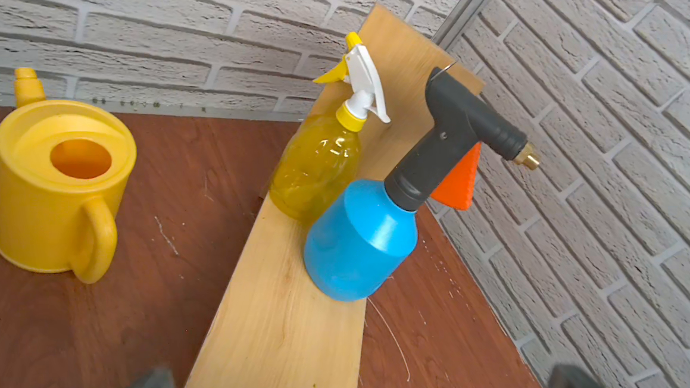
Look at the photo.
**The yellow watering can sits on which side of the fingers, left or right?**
left

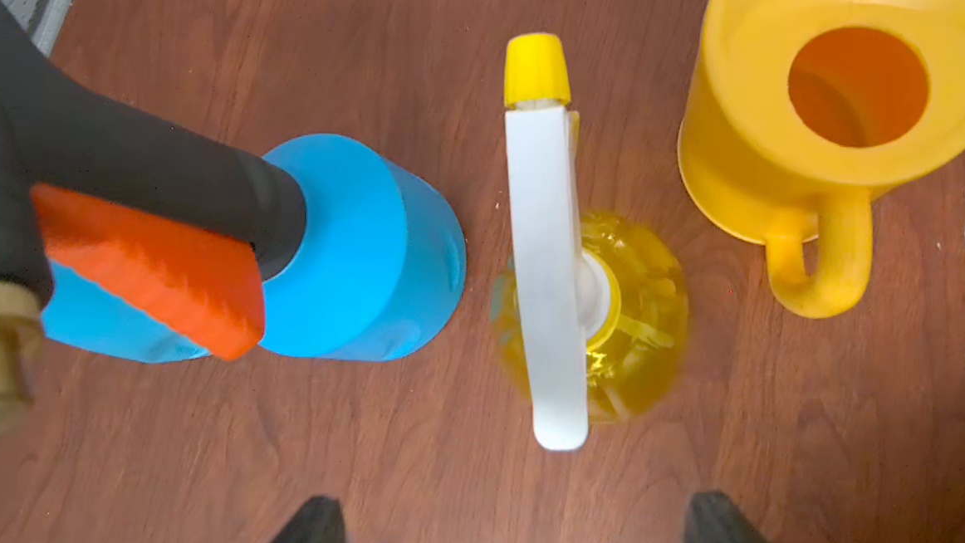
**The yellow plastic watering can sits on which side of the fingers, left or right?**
right

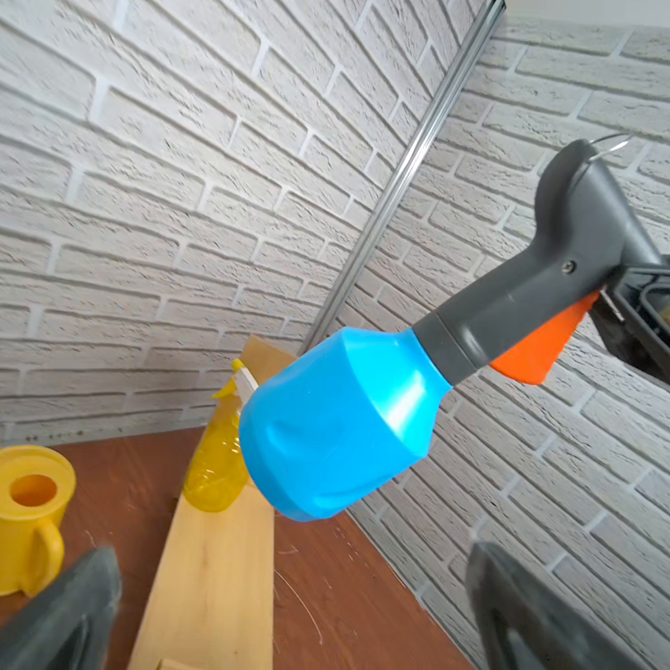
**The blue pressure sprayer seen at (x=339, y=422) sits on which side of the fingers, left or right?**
right

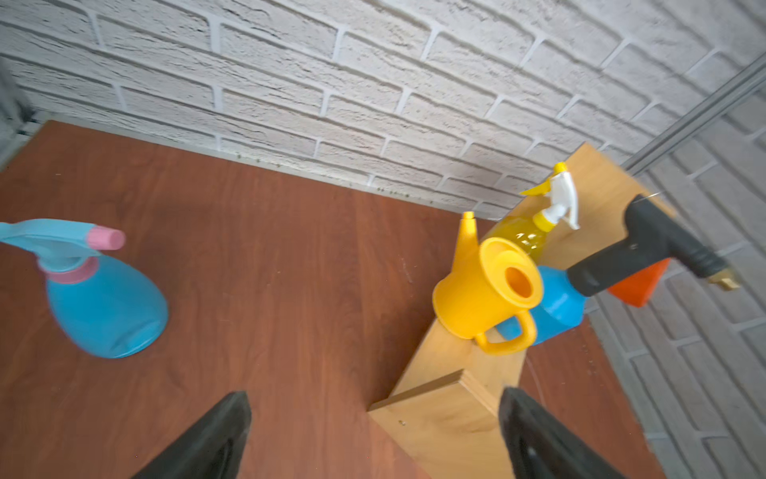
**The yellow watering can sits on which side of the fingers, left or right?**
right

